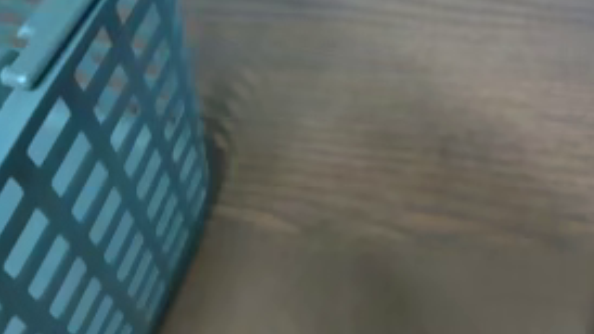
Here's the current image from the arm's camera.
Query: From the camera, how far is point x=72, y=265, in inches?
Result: Point x=72, y=265 is at a depth of 11.7 inches.
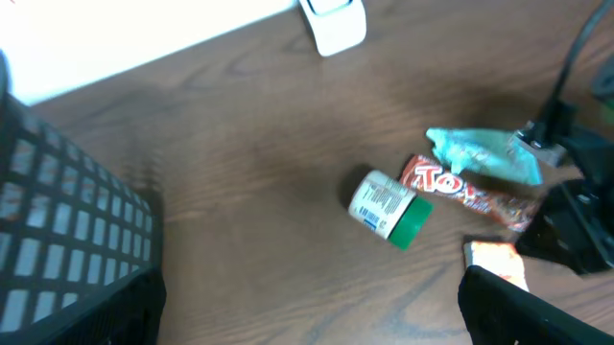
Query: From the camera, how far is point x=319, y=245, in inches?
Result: Point x=319, y=245 is at a depth of 16.1 inches.
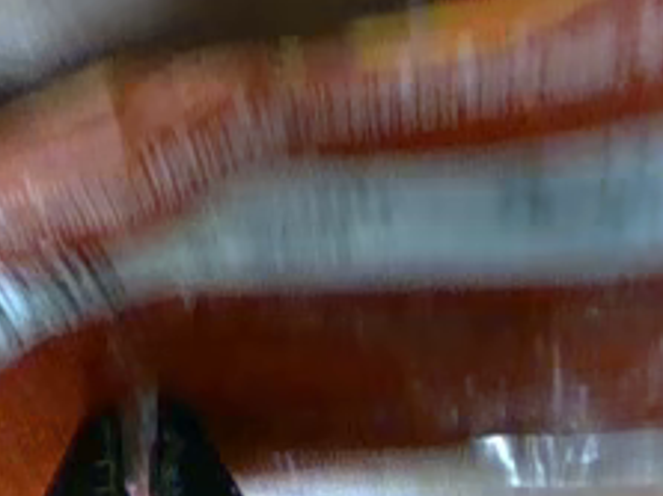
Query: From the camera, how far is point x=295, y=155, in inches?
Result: Point x=295, y=155 is at a depth of 3.4 inches.
